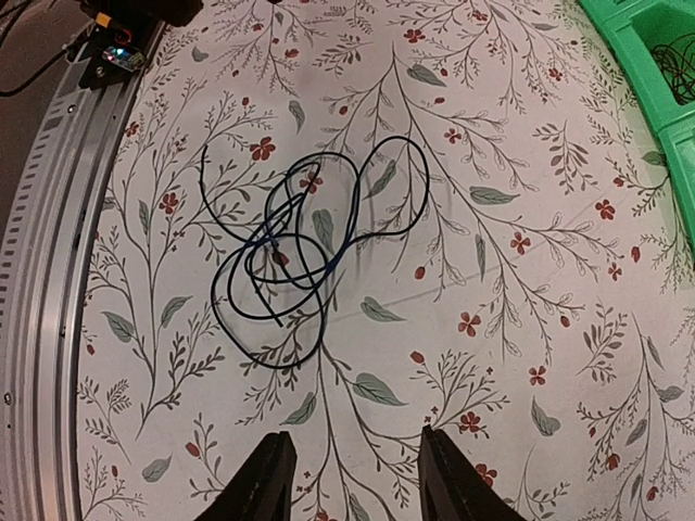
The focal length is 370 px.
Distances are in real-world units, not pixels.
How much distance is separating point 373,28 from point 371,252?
20.3cm

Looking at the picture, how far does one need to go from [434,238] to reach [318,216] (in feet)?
0.240

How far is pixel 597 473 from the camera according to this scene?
17.2 centimetres

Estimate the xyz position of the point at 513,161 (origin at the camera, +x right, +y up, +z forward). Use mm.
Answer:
(114, 67, 234)

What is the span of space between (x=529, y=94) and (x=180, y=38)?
323 mm

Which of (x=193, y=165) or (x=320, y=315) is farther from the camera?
(x=193, y=165)

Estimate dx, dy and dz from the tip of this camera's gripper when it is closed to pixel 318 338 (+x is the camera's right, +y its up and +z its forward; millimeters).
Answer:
(-19, 6, 115)

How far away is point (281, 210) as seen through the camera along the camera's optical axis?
0.765 feet

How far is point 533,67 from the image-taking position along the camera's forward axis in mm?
259

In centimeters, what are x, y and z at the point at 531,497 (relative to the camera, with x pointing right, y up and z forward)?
(11.0, -14.5, 17.3)

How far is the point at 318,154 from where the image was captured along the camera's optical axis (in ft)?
0.796

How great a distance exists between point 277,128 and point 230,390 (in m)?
0.179

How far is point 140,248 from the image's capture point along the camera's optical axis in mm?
233

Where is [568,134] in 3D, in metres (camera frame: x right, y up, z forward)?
(0.168, 0.095, 0.239)

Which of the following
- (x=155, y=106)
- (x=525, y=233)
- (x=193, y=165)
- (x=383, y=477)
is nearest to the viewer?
(x=383, y=477)

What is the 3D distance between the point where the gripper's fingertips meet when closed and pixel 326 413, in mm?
111

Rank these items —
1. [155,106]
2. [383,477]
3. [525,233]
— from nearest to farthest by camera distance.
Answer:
[383,477]
[525,233]
[155,106]

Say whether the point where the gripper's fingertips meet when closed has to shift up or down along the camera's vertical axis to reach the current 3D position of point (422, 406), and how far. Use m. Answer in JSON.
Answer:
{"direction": "down", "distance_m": 0.031}

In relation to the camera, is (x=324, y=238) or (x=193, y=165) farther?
(x=193, y=165)

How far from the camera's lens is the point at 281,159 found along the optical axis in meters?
0.244

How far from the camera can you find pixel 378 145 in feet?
0.792

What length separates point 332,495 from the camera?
0.183m

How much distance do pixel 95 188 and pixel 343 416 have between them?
0.258 meters

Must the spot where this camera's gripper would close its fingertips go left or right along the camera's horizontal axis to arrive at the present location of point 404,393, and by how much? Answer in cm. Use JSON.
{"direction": "right", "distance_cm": 3.0}

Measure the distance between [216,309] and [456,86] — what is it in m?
0.235

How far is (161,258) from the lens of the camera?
0.229 meters
